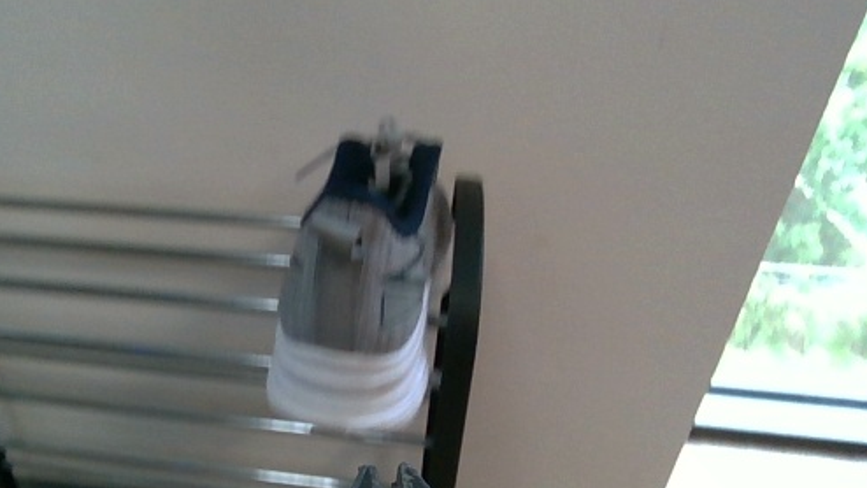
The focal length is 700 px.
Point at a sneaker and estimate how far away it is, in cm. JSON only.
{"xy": [360, 313], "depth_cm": 32.5}
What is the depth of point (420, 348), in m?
0.353
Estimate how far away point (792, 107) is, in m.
0.469
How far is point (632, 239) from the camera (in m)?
0.535
